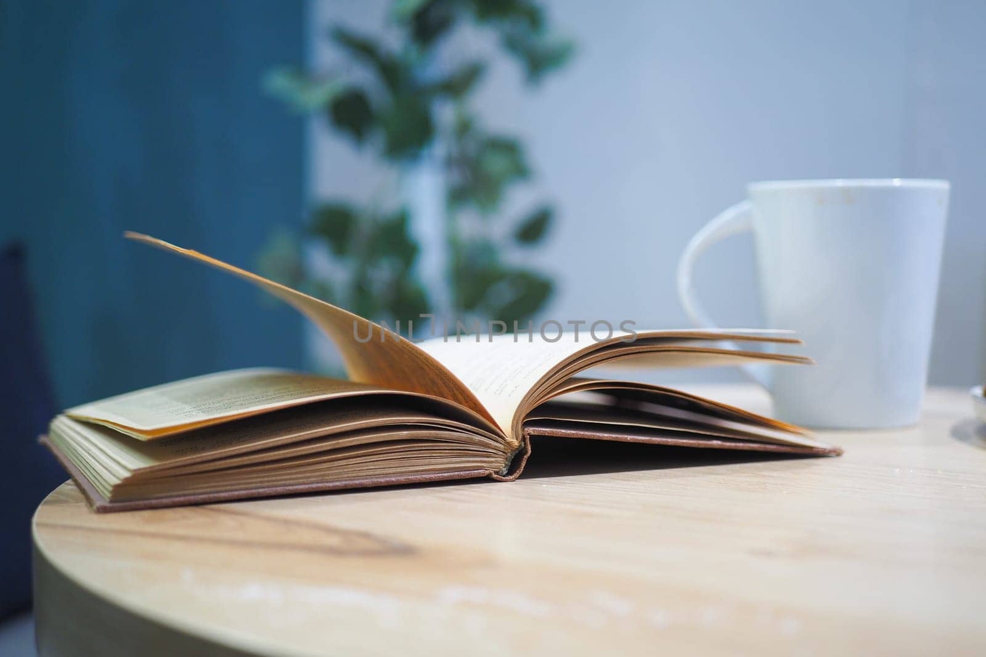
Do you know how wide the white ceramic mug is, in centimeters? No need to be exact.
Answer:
11 cm
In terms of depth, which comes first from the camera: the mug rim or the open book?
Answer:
the open book
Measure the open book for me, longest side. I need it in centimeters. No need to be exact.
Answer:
26 cm
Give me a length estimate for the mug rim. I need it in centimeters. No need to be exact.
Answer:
8 cm
